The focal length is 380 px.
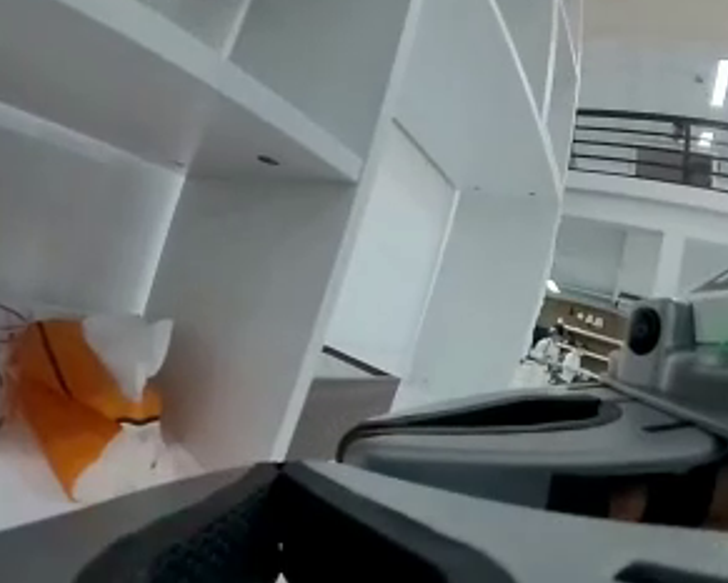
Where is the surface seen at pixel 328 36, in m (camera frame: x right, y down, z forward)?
(-0.019, -0.201, 0.263)

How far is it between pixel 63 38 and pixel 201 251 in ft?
0.71

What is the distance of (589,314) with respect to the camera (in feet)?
20.62

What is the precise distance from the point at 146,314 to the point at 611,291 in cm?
681.6

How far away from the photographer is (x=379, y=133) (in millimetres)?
229

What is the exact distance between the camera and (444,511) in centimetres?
7.7

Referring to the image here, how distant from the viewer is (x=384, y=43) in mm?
233

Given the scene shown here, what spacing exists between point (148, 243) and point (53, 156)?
0.13 meters

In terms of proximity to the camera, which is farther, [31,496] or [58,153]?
[58,153]

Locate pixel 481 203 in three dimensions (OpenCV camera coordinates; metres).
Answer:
(0.286, -0.207, 0.907)

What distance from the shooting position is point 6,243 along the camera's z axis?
0.24 meters

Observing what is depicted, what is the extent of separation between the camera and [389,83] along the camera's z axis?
0.23 meters

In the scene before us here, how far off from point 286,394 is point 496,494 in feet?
0.53

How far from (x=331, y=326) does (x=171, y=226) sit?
363 millimetres

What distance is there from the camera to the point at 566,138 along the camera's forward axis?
809 mm

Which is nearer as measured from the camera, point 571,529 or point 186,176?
point 571,529

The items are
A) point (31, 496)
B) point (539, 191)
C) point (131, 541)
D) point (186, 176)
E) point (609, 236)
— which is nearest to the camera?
point (131, 541)

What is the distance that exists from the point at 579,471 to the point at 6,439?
0.29 metres

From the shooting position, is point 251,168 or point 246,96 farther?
point 251,168

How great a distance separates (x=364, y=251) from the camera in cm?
67.8

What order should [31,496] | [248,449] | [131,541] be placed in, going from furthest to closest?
[248,449] > [31,496] > [131,541]

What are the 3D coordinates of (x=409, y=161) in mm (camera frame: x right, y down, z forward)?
(94, -253, 731)

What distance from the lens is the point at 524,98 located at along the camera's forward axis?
488 mm
